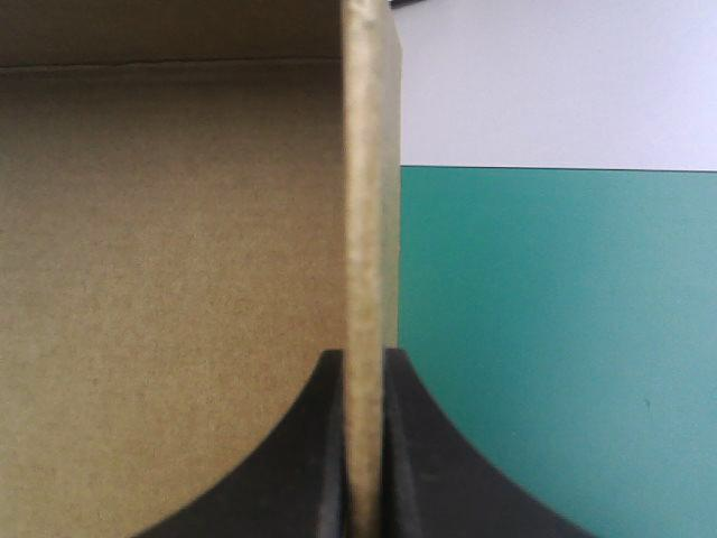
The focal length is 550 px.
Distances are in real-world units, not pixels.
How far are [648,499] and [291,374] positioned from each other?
312 millimetres

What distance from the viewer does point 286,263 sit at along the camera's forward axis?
0.550 feet

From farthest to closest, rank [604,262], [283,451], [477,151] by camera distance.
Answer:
[477,151] → [604,262] → [283,451]

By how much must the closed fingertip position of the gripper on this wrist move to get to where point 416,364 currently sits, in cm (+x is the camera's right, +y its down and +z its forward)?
(5.1, 7.7, 37.2)

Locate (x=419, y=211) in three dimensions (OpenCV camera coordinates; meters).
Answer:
(0.067, -0.034, 0.595)

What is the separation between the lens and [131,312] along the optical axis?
6.77 inches

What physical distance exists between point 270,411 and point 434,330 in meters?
0.348

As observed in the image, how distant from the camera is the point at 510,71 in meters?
0.611

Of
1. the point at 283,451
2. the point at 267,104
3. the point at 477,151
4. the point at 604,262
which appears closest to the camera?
the point at 283,451

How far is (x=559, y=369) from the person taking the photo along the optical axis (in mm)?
437

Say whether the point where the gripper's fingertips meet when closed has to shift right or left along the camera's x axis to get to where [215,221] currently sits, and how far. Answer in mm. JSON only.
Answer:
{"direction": "left", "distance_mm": 44}

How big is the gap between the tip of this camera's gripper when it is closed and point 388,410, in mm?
31

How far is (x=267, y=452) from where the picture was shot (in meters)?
0.079

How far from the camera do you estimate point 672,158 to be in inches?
19.30

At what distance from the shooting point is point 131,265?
17.1 cm

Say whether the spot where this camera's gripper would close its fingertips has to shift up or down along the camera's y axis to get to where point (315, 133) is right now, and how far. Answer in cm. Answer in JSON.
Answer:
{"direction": "up", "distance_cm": 6.4}

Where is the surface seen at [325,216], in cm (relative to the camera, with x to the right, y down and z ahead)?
(-1.0, -0.8, 16.6)

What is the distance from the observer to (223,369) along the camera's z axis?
0.172 m

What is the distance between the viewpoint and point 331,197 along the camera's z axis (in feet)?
0.542

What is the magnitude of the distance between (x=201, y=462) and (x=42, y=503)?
55 millimetres

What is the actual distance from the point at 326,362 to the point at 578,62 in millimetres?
558

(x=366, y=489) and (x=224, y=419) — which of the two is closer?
(x=366, y=489)

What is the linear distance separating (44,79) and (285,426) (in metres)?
0.141

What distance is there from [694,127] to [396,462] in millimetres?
527

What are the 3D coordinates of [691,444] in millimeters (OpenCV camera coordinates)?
(222, 134, 370)

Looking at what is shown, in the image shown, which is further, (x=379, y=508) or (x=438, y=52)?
(x=438, y=52)

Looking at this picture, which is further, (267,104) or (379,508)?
(267,104)
